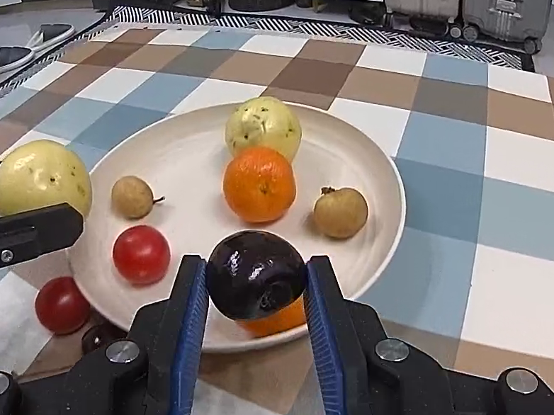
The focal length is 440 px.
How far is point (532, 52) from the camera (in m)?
1.696
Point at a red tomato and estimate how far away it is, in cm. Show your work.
Position in the image: (141, 253)
Edge pixels: (128, 229), (155, 281)
Apparent span = sqrt((155 - 128)**2 + (281 - 229)**2) = 59 px
Physical span ~ 3.4 cm
Depth = focal length * physical span / apparent span = 440 * 3.4 / 59 = 25.4 cm
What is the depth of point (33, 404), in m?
0.064
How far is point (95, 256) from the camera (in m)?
0.259
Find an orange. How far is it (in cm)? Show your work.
Position in the image: (259, 186)
Edge pixels: (223, 185), (295, 185)
Apparent span = 295 - 223 = 72 px
Physical span ~ 4.4 cm
Depth = focal length * physical span / apparent span = 440 * 4.4 / 72 = 26.9 cm
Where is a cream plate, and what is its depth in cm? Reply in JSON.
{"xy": [181, 154], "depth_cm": 34.1}
